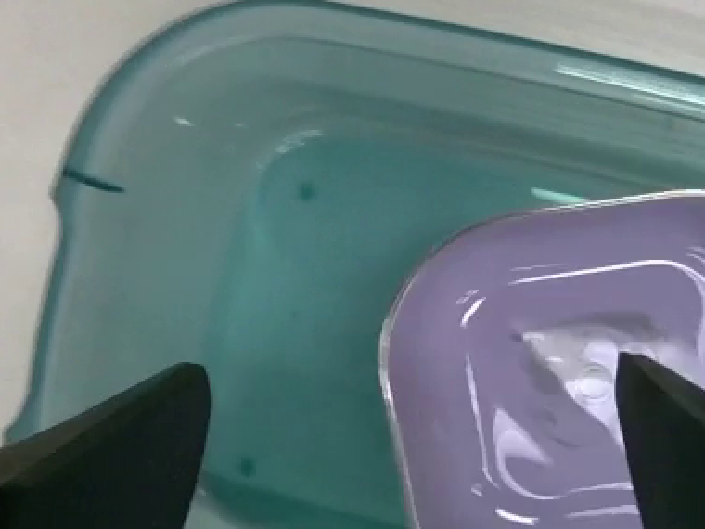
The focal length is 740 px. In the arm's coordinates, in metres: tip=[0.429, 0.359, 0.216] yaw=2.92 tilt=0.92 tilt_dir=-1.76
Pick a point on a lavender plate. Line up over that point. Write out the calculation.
Lavender plate: pixel (511, 325)
Spot straight below the gripper: (441, 346)
Offset right in the image ≈ 0.025 m
Offset up in the image ≈ 0.007 m
Image right, in the arm's axes = (cos(yaw), sin(yaw)) = (cos(2.92), sin(2.92)) = (-0.976, 0.220)
Image up, in the arm's axes = (-sin(yaw), cos(yaw)) = (-0.220, -0.976)
Move = offset right · image right + offset up · image up = 0.025 · (-0.976, 0.220) + 0.007 · (-0.220, -0.976) = (-0.026, -0.001) m
Goal = tip + move = (0.429, 0.359) + (-0.026, -0.001) = (0.403, 0.358) m
Length of the move = √((-0.026)² + (-0.001)²) = 0.026 m
Lined up before moving (within 0.02 m)? 0.026 ≥ 0.02, so no
